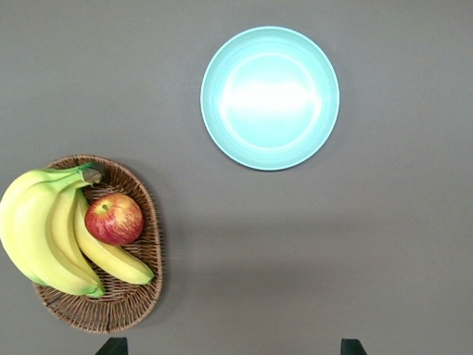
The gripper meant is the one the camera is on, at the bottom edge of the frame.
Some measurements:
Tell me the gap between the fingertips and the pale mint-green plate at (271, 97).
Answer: Around 42.8 cm, I'd say.
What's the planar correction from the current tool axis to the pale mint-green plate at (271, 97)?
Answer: Shift 2.9 cm right and 19.5 cm up.
